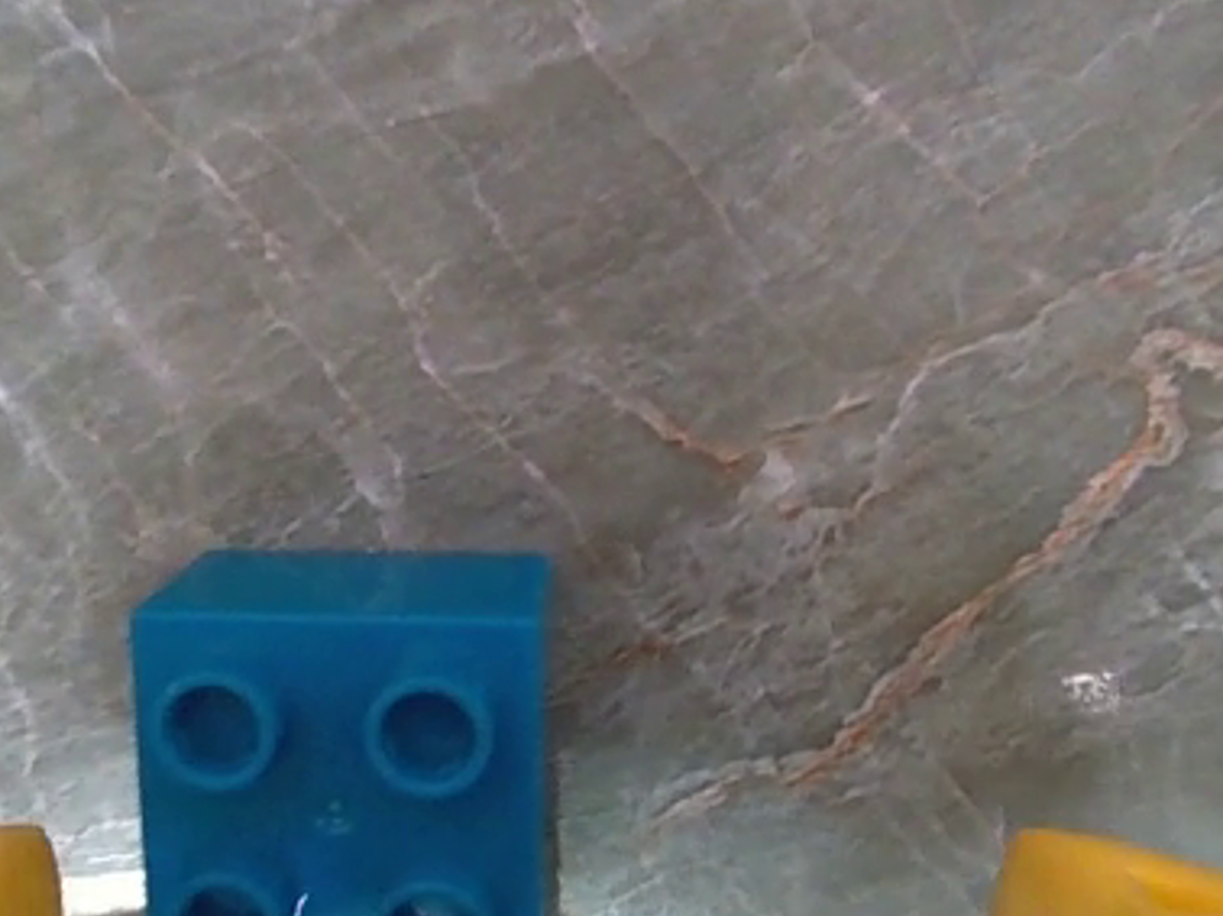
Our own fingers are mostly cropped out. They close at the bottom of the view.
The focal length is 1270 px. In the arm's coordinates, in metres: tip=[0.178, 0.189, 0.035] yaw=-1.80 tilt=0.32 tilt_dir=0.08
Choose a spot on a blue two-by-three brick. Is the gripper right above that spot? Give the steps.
Blue two-by-three brick: pixel (344, 859)
Spot straight below the gripper: (533, 873)
Error right in the picture ≈ -0.015 m
Error up in the picture ≈ 0.001 m
Picture right, in the arm's axes = (cos(yaw), sin(yaw)) = (cos(-1.80), sin(-1.80)) = (-0.227, -0.974)
Picture up, in the arm's axes = (-sin(yaw), cos(yaw)) = (0.974, -0.227)
Move = error right × picture right + error up × picture up = -0.015 × (-0.227, -0.974) + 0.001 × (0.974, -0.227) = (0.004, 0.014) m
Goal = tip + move = (0.178, 0.189) + (0.004, 0.014) = (0.182, 0.203) m
Length of the move = √(0.004² + 0.014²) = 0.015 m
Lined up (within 0.02 m)? 0.015 < 0.02, so yes
